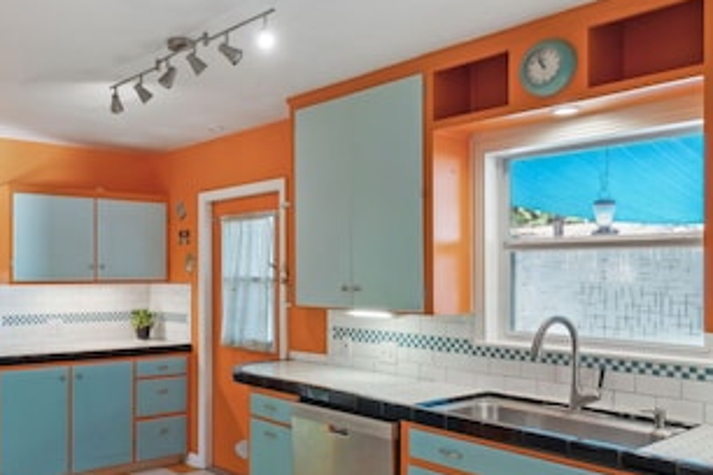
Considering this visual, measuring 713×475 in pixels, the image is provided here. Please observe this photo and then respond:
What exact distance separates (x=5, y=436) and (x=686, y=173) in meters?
3.88

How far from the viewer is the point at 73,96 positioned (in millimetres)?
3603

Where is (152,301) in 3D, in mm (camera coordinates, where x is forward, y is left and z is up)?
(5337, 1708, -532)

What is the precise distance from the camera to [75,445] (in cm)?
419

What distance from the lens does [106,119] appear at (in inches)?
164

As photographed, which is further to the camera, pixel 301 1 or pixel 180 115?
pixel 180 115

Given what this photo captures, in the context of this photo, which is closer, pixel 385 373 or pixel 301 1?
pixel 301 1

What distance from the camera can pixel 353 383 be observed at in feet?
10.7

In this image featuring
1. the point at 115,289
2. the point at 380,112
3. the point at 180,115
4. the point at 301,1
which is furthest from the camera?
the point at 115,289

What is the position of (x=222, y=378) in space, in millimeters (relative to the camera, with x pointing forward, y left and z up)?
(4694, 985, -1022)

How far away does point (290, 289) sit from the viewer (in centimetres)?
413

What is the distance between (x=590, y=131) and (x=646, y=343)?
0.86m

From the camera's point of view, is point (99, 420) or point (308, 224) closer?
point (308, 224)

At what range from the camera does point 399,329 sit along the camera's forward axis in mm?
3590

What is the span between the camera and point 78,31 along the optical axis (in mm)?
2692

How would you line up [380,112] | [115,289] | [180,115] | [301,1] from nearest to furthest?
[301,1]
[380,112]
[180,115]
[115,289]

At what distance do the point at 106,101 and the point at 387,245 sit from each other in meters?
1.85

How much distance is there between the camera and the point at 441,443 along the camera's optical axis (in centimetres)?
263

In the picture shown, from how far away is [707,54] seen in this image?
239cm

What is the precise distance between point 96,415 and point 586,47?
3.61 meters

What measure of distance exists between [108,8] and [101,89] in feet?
3.66

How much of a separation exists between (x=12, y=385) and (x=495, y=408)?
116 inches

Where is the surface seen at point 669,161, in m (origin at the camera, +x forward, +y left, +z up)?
(2.82, -1.15, 0.27)
